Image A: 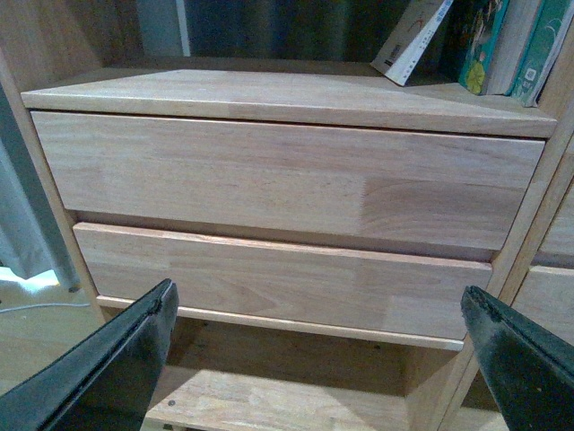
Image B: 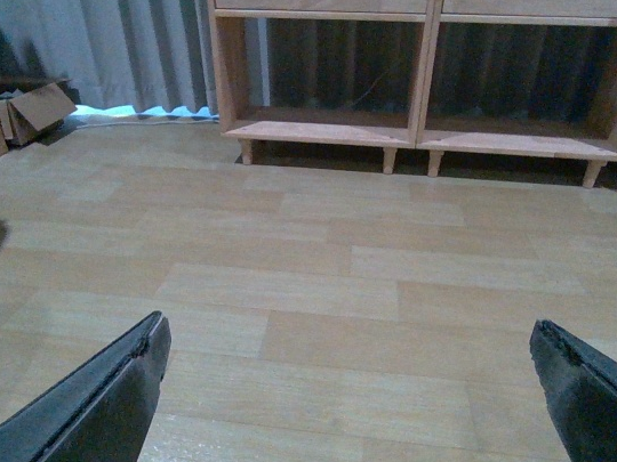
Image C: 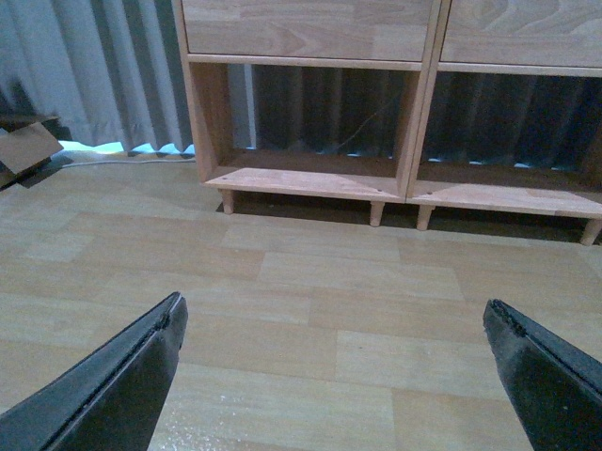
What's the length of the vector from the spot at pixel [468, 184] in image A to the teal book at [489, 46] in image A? Straight line: 0.154 metres.
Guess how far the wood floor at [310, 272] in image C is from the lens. It's roughly 0.932 metres from the lens.
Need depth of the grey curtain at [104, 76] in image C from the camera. It's about 1.381 metres away.
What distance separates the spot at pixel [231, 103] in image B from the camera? Maybe 1.419 metres.
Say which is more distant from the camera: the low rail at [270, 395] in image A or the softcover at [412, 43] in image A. The low rail sits farther back.
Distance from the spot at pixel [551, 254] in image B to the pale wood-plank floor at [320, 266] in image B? I'd say 0.536 metres.
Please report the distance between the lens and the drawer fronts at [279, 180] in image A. 0.405 metres.
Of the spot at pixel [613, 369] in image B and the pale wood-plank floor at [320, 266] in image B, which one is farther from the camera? The pale wood-plank floor at [320, 266] in image B is farther.
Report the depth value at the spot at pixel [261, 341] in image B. Around 0.800 metres.
